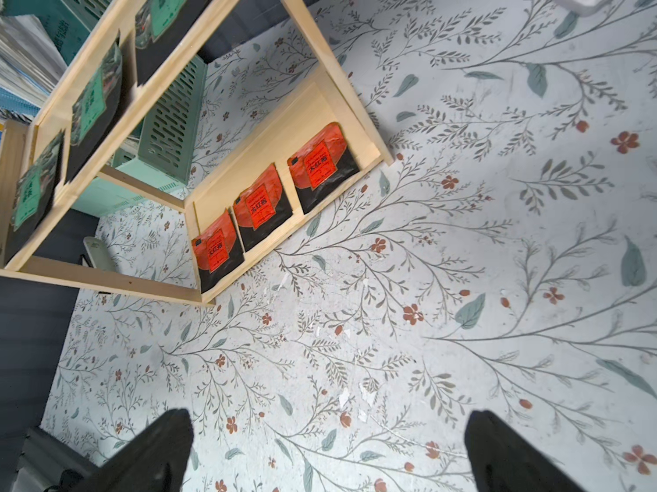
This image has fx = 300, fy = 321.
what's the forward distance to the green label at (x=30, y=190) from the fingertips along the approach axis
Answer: 17.4 centimeters
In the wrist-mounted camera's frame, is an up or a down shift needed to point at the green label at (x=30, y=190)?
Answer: Up
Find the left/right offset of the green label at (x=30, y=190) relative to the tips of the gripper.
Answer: Left 24.9 centimeters
